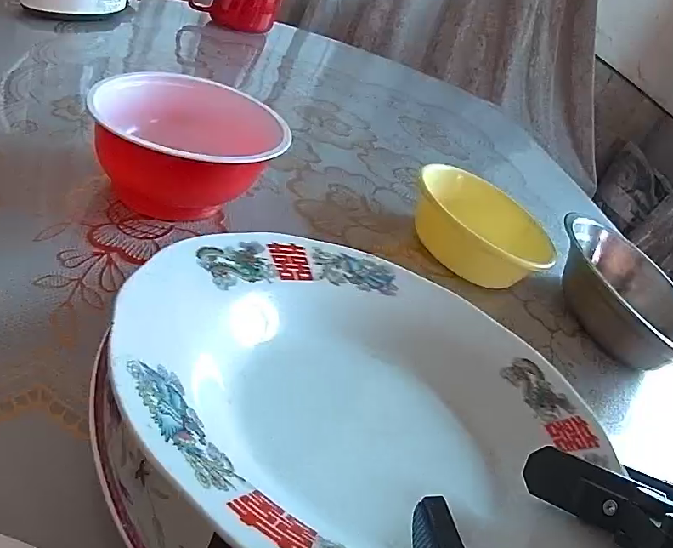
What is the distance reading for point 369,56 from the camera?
810mm

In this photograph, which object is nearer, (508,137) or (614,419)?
(614,419)

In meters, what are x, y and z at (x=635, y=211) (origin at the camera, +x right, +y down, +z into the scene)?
(1.509, -0.382, 2.353)

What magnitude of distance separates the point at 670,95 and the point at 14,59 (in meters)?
2.97

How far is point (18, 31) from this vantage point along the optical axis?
1.409 ft

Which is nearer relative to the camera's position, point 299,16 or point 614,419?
point 614,419

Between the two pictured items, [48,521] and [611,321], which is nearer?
[48,521]

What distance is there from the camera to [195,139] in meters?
0.32

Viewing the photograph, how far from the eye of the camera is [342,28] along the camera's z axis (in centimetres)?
177.0

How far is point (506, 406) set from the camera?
0.708 ft

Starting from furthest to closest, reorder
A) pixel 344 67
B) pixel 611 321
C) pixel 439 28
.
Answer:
pixel 439 28
pixel 344 67
pixel 611 321

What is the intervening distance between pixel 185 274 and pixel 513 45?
1.83m

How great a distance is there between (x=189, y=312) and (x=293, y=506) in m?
0.08

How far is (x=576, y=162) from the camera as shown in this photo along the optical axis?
2.01 m

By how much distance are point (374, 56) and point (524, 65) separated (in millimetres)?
1175

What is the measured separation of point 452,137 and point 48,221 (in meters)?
0.50

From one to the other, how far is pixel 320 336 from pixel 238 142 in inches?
5.90

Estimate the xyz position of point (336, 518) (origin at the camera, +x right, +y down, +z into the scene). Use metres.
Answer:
(0.000, 0.077, 0.154)

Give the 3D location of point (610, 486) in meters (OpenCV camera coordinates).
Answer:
(0.088, 0.064, 0.140)

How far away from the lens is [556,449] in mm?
164

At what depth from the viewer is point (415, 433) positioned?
0.652ft

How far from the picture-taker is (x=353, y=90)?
607 millimetres

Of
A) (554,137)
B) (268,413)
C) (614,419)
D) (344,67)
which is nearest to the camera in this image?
(268,413)
